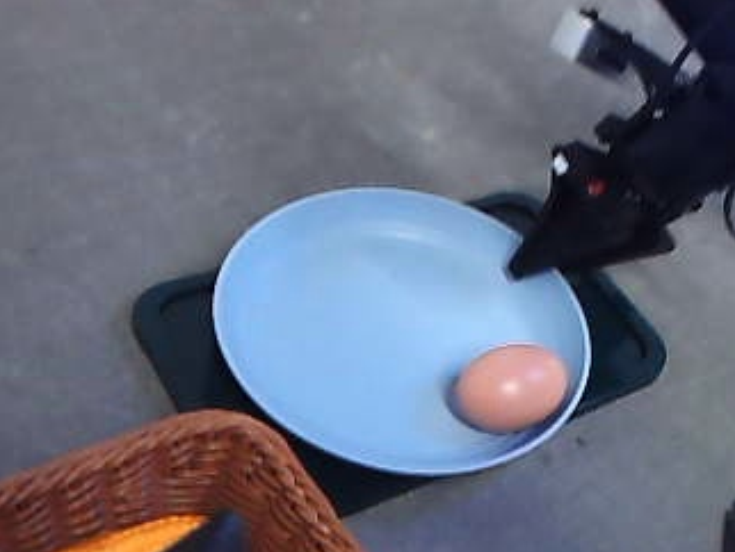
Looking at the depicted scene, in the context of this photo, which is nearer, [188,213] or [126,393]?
[126,393]

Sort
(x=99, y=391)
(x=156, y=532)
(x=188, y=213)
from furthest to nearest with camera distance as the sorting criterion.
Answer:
1. (x=188, y=213)
2. (x=99, y=391)
3. (x=156, y=532)

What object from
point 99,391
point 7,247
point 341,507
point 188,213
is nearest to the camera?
point 341,507

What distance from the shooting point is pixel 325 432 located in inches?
20.69

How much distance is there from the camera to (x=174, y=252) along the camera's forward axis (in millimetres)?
610

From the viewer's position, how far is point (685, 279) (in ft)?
2.161

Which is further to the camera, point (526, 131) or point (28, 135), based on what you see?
point (526, 131)

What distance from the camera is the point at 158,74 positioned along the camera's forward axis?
2.372ft

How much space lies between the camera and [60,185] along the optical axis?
0.635 m

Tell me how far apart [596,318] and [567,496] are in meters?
0.131

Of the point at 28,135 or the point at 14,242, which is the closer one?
the point at 14,242

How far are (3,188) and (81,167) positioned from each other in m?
0.045

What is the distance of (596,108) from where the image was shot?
2.560 ft

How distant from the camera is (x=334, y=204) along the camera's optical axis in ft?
2.036

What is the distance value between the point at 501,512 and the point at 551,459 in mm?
45

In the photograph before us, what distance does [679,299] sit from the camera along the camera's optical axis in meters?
0.645

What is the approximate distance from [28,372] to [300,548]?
18.6 centimetres

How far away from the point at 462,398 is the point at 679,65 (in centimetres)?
20.4

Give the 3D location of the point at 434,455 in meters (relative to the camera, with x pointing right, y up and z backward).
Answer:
(0.034, -0.092, -0.529)

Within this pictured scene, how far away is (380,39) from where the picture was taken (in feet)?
2.607

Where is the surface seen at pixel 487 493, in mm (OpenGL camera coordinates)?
(61, -111, -523)

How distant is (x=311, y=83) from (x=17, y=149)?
20.0 cm

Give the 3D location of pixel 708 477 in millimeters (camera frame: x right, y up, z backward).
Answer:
(186, -111, -549)
